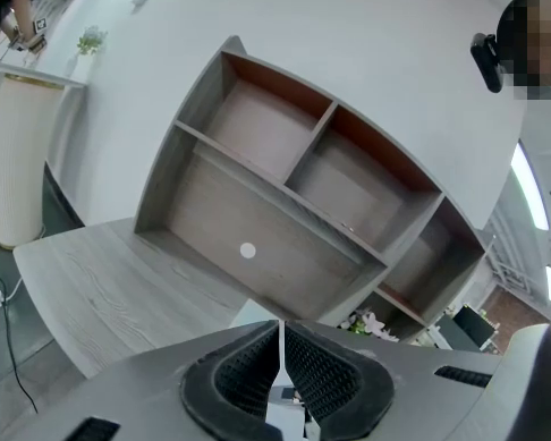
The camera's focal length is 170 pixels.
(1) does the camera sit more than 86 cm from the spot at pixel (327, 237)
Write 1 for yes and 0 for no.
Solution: 0
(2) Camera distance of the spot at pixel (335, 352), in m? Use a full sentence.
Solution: The spot at pixel (335, 352) sits 0.061 m from the camera.
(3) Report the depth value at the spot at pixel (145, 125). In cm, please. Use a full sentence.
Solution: The depth of the spot at pixel (145, 125) is 50.5 cm.
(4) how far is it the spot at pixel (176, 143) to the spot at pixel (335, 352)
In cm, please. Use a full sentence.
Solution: The actual distance between the spot at pixel (176, 143) and the spot at pixel (335, 352) is close to 51.8 cm.
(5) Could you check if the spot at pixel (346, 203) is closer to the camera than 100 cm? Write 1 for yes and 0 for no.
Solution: 1
